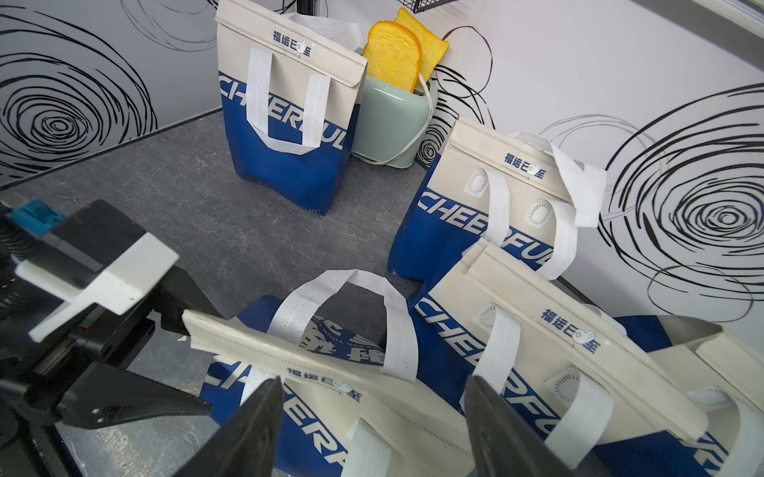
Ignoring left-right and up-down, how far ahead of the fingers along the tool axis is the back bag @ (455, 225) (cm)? 27.7cm
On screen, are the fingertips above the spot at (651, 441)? yes
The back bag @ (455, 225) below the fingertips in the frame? no
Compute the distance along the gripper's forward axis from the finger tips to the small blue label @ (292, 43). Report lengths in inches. 13.7in
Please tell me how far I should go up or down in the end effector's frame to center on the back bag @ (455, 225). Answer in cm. 6.3cm down
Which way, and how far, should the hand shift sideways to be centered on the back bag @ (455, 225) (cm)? 11.0cm right
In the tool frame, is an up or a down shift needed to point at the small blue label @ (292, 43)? up
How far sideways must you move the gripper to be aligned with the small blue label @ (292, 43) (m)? 0.109m left
